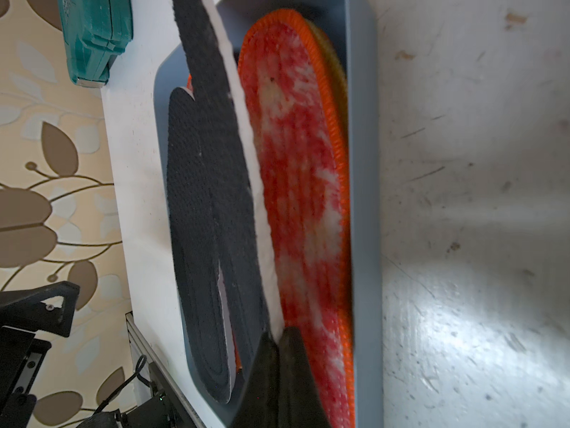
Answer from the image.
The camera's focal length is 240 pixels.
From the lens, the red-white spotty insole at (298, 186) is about 4.6 inches away.
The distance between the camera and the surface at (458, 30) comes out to 3.6 inches.
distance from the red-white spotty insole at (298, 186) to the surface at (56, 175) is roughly 26.2 inches
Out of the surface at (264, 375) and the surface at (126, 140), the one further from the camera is the surface at (126, 140).
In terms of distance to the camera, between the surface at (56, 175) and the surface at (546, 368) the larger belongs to the surface at (56, 175).
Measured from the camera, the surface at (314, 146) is 4.3 inches away.
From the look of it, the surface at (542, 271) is 3.4 inches from the camera.
